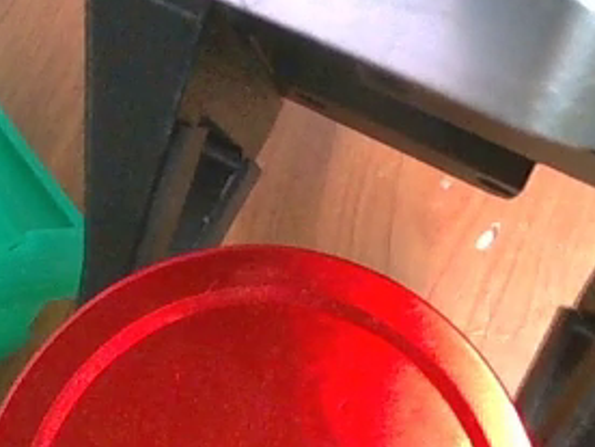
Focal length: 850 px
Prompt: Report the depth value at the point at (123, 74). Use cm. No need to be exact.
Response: 12 cm

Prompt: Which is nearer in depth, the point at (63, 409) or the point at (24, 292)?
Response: The point at (63, 409)

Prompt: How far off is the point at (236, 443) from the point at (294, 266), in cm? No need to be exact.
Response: 2 cm

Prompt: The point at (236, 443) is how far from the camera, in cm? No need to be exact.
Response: 9 cm

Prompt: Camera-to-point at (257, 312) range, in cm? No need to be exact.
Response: 10 cm

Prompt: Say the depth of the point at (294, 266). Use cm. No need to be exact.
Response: 10 cm

